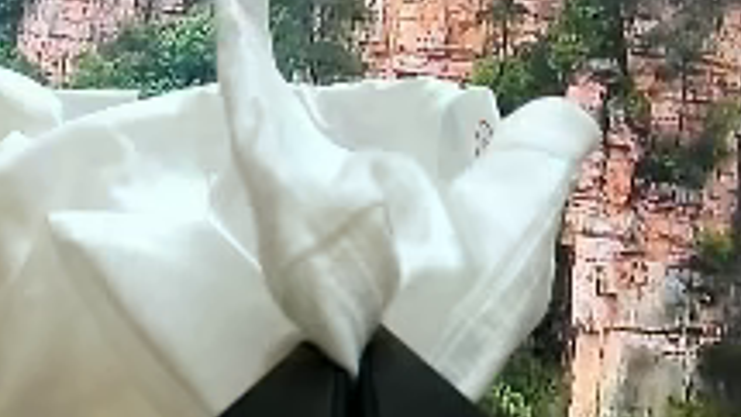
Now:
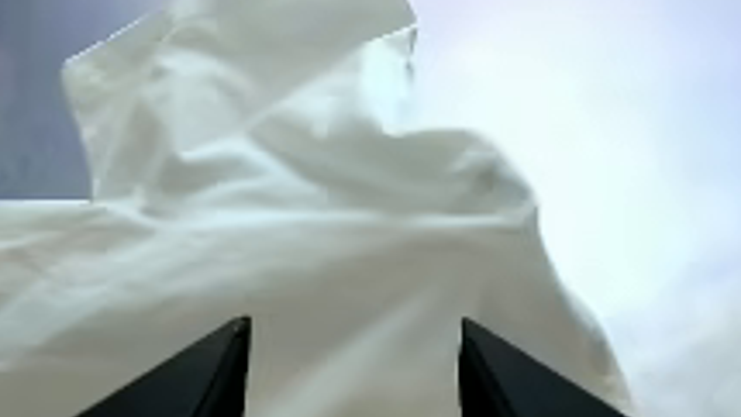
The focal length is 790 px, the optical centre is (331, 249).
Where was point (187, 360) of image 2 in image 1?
on the gripper
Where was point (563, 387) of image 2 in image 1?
on the gripper
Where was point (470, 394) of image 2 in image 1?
on the gripper
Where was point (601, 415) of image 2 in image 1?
on the gripper
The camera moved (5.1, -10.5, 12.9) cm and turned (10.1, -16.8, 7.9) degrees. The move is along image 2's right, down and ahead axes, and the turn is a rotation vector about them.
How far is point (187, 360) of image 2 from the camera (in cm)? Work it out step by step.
Same point in image 1: it moves with the camera, so can't triangulate
Depth ≈ 14.1 cm
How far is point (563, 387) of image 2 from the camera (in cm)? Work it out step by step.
Same point in image 1: it moves with the camera, so can't triangulate
Depth ≈ 13.0 cm
